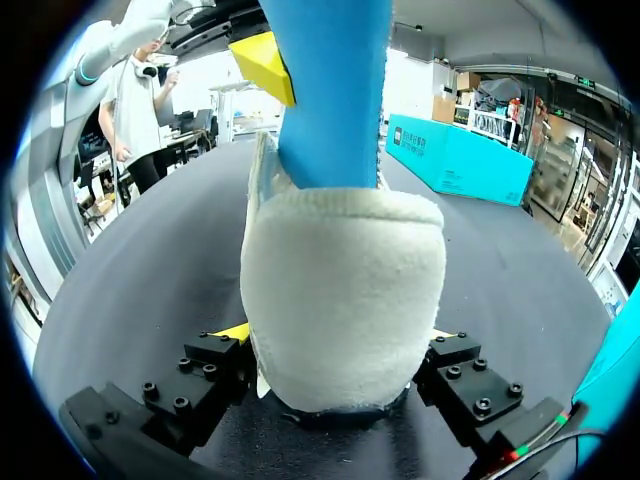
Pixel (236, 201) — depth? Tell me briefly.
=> Pixel (236, 201) lies at roughly 29 centimeters from the camera.
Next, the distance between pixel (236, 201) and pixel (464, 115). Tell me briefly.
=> distance from pixel (236, 201) to pixel (464, 115) is roughly 467 centimeters
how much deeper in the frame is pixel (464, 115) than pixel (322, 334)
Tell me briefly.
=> The extra depth of pixel (464, 115) over pixel (322, 334) is 296 centimeters.
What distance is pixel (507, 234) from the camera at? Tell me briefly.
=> The z-distance from the camera to pixel (507, 234) is 27 centimeters.
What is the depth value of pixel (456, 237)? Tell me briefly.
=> From the viewpoint of this photo, pixel (456, 237) is 25 centimeters away.
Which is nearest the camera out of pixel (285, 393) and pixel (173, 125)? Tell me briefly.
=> Between pixel (173, 125) and pixel (285, 393), the nearer to the camera turns out to be pixel (285, 393).
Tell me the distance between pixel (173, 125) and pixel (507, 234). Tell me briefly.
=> The distance separating pixel (173, 125) and pixel (507, 234) is roughly 542 centimeters.
